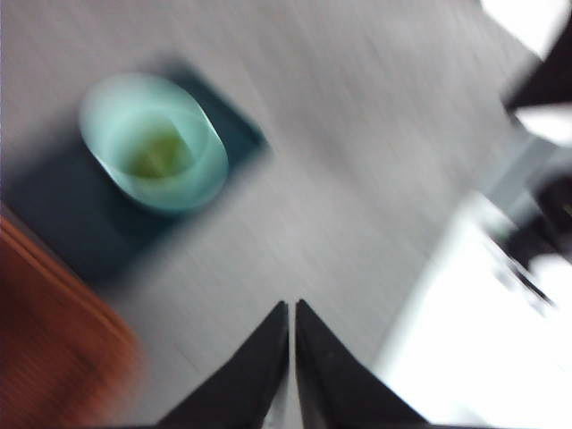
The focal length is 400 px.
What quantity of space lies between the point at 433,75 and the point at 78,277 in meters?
0.65

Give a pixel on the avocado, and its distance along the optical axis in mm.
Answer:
(159, 158), 425 mm

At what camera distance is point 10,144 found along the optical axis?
435mm

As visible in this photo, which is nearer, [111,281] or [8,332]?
[8,332]

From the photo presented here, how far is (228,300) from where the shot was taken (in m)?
0.42

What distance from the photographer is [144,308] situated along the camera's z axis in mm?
397

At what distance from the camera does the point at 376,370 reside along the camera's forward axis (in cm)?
43.4

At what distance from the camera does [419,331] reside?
0.47 m

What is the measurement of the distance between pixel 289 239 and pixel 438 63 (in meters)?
0.49

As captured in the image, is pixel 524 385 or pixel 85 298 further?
pixel 524 385

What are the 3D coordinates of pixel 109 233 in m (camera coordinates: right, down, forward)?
(-0.189, 0.019, 0.421)

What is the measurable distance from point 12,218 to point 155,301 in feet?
0.53

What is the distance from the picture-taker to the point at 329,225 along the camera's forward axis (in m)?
0.51

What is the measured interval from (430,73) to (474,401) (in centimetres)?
54.0

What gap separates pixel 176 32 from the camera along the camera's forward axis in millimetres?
577

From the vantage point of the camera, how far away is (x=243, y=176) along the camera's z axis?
1.661 feet

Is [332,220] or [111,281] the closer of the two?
[111,281]

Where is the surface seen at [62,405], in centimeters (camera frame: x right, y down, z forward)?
(-19.1, 15.7, 33.6)
